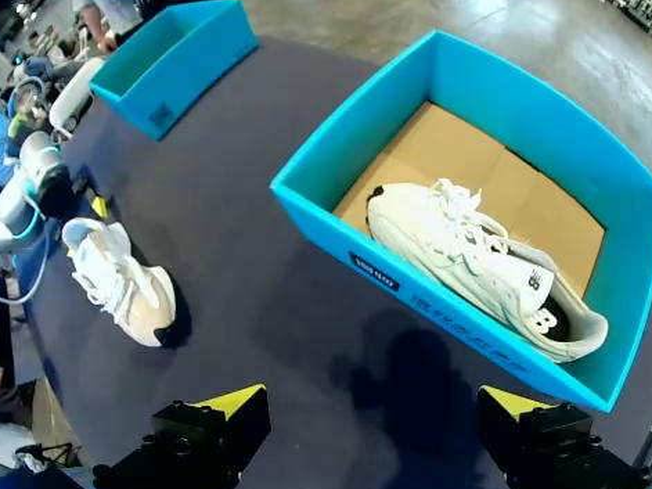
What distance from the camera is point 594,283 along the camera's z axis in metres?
0.268

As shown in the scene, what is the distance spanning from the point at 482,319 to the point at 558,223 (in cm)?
27.0

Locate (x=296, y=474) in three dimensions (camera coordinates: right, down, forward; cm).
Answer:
(-5.1, 28.8, 28.7)

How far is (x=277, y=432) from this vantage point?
30.8 cm

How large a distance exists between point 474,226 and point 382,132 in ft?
0.590

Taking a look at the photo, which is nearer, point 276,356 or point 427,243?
point 427,243

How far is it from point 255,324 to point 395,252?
0.644 feet

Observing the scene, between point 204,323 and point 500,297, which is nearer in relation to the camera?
point 500,297

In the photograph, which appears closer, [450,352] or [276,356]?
[450,352]

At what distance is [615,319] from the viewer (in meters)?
0.190

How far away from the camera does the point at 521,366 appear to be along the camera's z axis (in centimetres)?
20.9

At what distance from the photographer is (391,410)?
0.294m

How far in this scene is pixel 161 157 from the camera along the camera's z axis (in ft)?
1.595

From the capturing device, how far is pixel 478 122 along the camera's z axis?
368mm

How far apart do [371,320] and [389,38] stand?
78.39 inches

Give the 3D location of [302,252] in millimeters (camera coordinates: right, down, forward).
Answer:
(-30, 10, 372)

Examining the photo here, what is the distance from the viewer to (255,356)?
0.343 meters

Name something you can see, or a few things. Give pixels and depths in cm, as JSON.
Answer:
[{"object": "white shoe", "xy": [487, 262], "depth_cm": 22.7}]
